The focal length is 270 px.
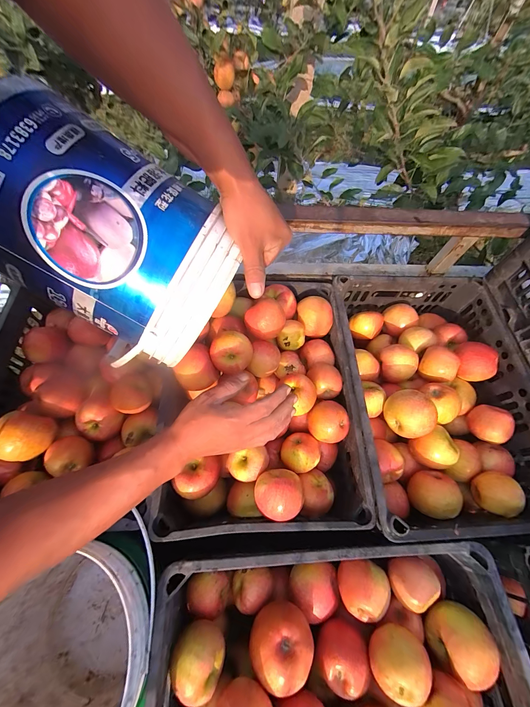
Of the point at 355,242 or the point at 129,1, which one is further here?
the point at 355,242

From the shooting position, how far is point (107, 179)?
28.7 centimetres

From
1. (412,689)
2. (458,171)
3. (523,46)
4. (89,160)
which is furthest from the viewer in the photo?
(523,46)

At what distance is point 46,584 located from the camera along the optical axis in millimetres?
462

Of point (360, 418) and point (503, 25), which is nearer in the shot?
point (360, 418)

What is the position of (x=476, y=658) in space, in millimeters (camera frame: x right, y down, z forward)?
(284, 412, 348)

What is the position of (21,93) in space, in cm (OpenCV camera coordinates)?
(-23.6, -25.1, 27.0)

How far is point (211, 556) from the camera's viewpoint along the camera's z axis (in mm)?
371

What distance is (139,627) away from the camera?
0.321 m

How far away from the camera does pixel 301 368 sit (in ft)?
1.764

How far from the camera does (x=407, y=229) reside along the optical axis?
53.2cm

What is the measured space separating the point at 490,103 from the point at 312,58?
41.54 inches

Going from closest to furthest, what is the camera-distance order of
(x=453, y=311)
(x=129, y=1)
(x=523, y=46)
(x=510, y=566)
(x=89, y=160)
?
(x=129, y=1)
(x=89, y=160)
(x=510, y=566)
(x=453, y=311)
(x=523, y=46)

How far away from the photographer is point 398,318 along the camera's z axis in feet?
2.171

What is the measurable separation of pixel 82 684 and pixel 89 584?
13.7 centimetres

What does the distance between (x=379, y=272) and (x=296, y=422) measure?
42.4 centimetres

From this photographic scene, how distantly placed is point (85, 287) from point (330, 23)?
1661 mm

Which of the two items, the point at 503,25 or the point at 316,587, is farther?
the point at 503,25

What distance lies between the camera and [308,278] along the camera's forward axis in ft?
2.115

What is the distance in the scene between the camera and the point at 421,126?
665mm

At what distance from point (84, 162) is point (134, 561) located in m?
0.508

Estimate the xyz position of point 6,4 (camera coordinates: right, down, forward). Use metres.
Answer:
(-0.790, -1.062, 0.857)

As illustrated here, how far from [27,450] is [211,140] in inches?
21.22
